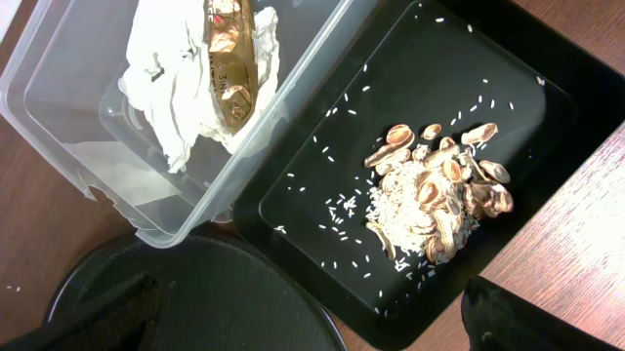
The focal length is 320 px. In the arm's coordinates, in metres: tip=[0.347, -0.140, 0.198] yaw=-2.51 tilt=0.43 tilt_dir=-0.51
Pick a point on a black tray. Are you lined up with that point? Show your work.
Black tray: at (431, 59)
Going straight down, the gripper lands at: (351, 203)
Offset right in the image ≈ 0.067 m
Offset up in the image ≈ 0.127 m
Image right, in the arm's axes = (cos(yaw), sin(yaw)) = (cos(-2.51), sin(-2.51)) = (-0.807, -0.590)
Image up, in the arm's axes = (-sin(yaw), cos(yaw)) = (0.590, -0.807)
Move = offset right * image right + offset up * image up = 0.067 * (-0.807, -0.590) + 0.127 * (0.590, -0.807) = (0.021, -0.142) m
New position = tip + move = (0.347, -0.140) + (0.021, -0.142) = (0.368, -0.282) m
Distance to move = sqrt(0.021^2 + (-0.142)^2) = 0.144 m
Lined up (within 0.02 m)? 0.144 >= 0.02, so no
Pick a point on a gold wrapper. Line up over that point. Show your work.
Gold wrapper: at (230, 14)
Going straight down, the gripper lands at: (351, 203)
Offset right in the image ≈ -0.103 m
Offset up in the image ≈ 0.167 m
Image right, in the arm's axes = (cos(yaw), sin(yaw)) = (cos(-2.51), sin(-2.51)) = (-0.807, -0.590)
Image up, in the arm's axes = (-sin(yaw), cos(yaw)) = (0.590, -0.807)
Move = offset right * image right + offset up * image up = -0.103 * (-0.807, -0.590) + 0.167 * (0.590, -0.807) = (0.182, -0.074) m
New position = tip + move = (0.347, -0.140) + (0.182, -0.074) = (0.529, -0.214) m
Distance to move = sqrt(0.182^2 + (-0.074)^2) = 0.196 m
Already lined up (within 0.02 m)? 0.196 >= 0.02, so no
